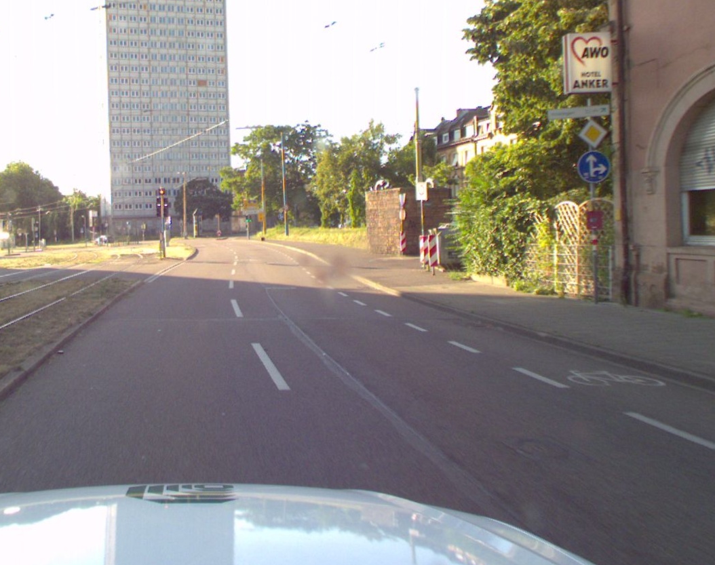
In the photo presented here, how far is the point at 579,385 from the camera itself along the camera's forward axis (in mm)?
7735

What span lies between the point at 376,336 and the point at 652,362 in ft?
11.9

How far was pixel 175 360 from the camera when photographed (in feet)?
26.9

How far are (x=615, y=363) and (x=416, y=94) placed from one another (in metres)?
35.6

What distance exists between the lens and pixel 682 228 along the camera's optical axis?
1311 centimetres

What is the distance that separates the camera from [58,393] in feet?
20.5

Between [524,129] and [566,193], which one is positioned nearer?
[566,193]

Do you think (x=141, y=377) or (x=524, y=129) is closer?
(x=141, y=377)

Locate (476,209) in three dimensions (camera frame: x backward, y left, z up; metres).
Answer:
(-20.57, -3.08, 2.12)

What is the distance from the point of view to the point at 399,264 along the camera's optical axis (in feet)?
99.1

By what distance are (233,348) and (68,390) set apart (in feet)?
10.6

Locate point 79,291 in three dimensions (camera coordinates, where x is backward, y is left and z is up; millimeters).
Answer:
(-16693, 7543, -300)

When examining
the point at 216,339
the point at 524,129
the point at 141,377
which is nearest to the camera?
the point at 141,377

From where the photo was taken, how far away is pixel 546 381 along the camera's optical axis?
7.90 meters

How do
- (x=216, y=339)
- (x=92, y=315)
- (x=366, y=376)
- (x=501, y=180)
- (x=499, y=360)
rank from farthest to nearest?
(x=501, y=180)
(x=92, y=315)
(x=216, y=339)
(x=499, y=360)
(x=366, y=376)

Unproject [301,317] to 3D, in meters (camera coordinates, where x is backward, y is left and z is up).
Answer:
(-12.84, 1.18, -0.66)

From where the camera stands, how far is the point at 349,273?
25684 millimetres

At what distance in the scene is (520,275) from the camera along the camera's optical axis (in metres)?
17.9

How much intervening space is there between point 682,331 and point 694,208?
314 cm

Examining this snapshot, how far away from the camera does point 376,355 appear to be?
9.11 meters

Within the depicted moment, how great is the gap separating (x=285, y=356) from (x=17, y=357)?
341cm

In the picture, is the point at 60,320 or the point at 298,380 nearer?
the point at 298,380

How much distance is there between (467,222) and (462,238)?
19.3 inches
